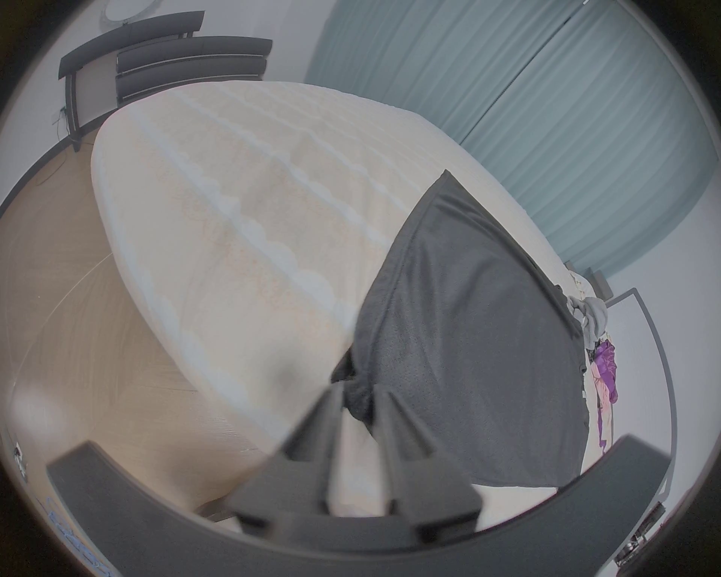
depth of the point at (242, 372)
Answer: 0.09m
How far away does the point at (471, 166) sit from the point where this was shot?
Answer: 0.65m
Say whether the point at (445, 400) is located less than 0.05m from the camera that shot this.
Answer: No
How far does the point at (286, 308) lie from the point of view of this shot?
Answer: 0.11m
I'd like the distance from the camera to the point at (380, 215).
Answer: 0.19m
Depth reading at the point at (278, 184)?
Answer: 0.15m
The point at (278, 184) to the point at (445, 400), how far?
Answer: 0.21m
